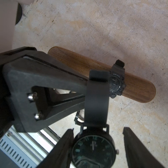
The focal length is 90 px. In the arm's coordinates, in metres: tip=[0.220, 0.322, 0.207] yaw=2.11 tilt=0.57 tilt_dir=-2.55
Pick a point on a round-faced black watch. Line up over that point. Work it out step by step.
Round-faced black watch: at (93, 151)
Going straight down, the gripper lands at: (98, 136)
Gap right in the picture ≈ -0.003 m
Gap up in the picture ≈ -0.004 m
Picture right, in the arm's axes = (cos(yaw), sin(yaw)) = (cos(2.11), sin(2.11)) = (-0.513, 0.858)
Picture up, in the arm's axes = (-sin(yaw), cos(yaw)) = (-0.858, -0.513)
Move = gap right · picture right + gap up · picture up = -0.003 · (-0.513, 0.858) + (-0.004) · (-0.858, -0.513) = (0.005, -0.001) m
Target = tip + move = (0.220, 0.322) + (0.005, -0.001) = (0.225, 0.321) m
Distance to move = √(0.005² + (-0.001)²) = 0.005 m
Lined up already (within 0.02 m)? 0.005 < 0.02, so yes
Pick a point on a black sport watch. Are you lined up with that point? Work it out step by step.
Black sport watch: at (116, 84)
Going straight down, the gripper lands at: (98, 136)
Gap right in the picture ≈ 0.034 m
Gap up in the picture ≈ 0.057 m
Picture right, in the arm's axes = (cos(yaw), sin(yaw)) = (cos(2.11), sin(2.11)) = (-0.513, 0.858)
Picture up, in the arm's axes = (-sin(yaw), cos(yaw)) = (-0.858, -0.513)
Move = gap right · picture right + gap up · picture up = 0.034 · (-0.513, 0.858) + 0.057 · (-0.858, -0.513) = (-0.066, 0.000) m
Target = tip + move = (0.220, 0.322) + (-0.066, 0.000) = (0.154, 0.322) m
Distance to move = √((-0.066)² + 0.000²) = 0.066 m
Lined up (within 0.02 m)? 0.066 ≥ 0.02, so no
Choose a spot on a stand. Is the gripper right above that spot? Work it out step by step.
Stand: at (136, 88)
Going straight down, the gripper lands at: (98, 136)
Gap right in the picture ≈ 0.081 m
Gap up in the picture ≈ 0.050 m
Picture right, in the arm's axes = (cos(yaw), sin(yaw)) = (cos(2.11), sin(2.11)) = (-0.513, 0.858)
Picture up, in the arm's axes = (-sin(yaw), cos(yaw)) = (-0.858, -0.513)
Move = gap right · picture right + gap up · picture up = 0.081 · (-0.513, 0.858) + 0.050 · (-0.858, -0.513) = (-0.084, 0.044) m
Target = tip + move = (0.220, 0.322) + (-0.084, 0.044) = (0.136, 0.366) m
Distance to move = √((-0.084)² + 0.044²) = 0.095 m
Lined up (within 0.02 m)? 0.095 ≥ 0.02, so no
